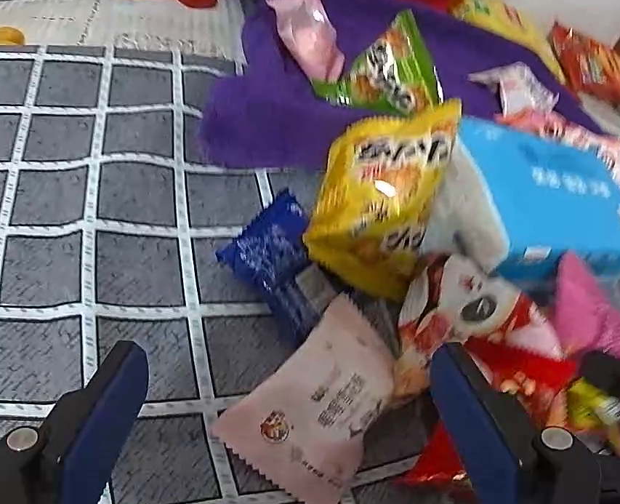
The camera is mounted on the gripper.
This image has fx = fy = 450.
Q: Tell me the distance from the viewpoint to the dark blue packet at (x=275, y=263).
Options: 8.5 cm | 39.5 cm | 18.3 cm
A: 18.3 cm
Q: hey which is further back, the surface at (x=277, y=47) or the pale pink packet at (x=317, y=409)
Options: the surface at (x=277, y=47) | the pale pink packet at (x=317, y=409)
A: the surface at (x=277, y=47)
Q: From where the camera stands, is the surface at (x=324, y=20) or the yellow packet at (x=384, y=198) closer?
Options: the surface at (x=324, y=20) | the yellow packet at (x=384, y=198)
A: the yellow packet at (x=384, y=198)
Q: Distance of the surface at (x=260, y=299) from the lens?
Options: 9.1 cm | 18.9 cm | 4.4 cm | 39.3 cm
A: 18.9 cm
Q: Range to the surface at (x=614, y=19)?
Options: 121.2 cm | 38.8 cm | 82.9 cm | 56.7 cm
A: 56.7 cm
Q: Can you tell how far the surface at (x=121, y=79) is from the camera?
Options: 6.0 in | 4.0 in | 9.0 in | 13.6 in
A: 9.0 in
